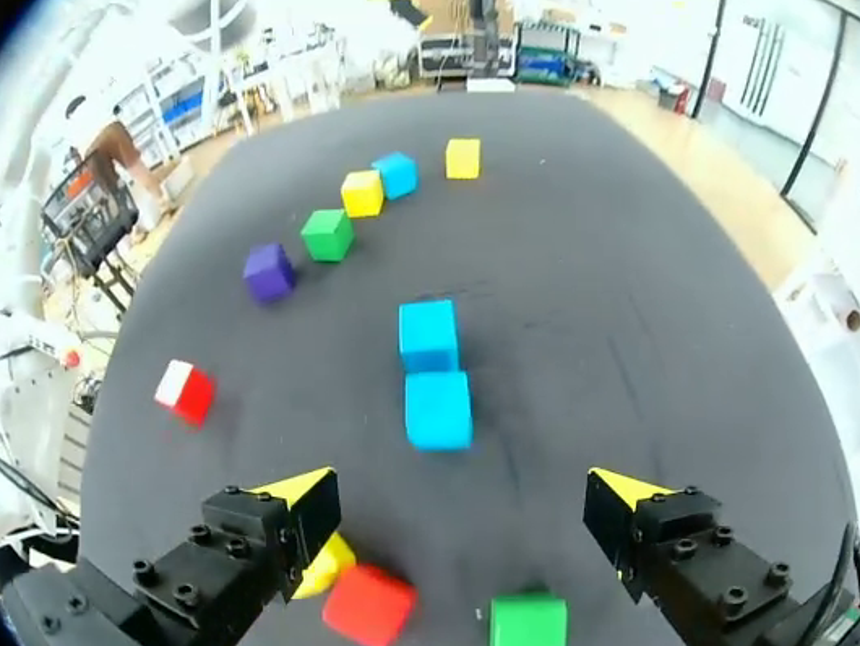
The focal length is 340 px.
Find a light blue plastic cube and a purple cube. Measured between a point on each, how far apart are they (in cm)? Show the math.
Light blue plastic cube: at (437, 396), depth ≈ 15.9 cm
Purple cube: at (266, 268), depth ≈ 20.7 cm
Offset across the image ≈ 15.3 cm
Depth offset = 20.7 − 15.9 = 4.8 cm
Distance = √(offset across the image² + depth offset²) = √(15.3² + 4.8²) = 16.0 cm
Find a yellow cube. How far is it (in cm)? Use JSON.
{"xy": [361, 187], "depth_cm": 25.5}
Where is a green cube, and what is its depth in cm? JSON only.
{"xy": [526, 624], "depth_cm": 10.5}
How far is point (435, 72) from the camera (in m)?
2.540
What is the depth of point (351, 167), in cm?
33.1
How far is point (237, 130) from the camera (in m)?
2.558
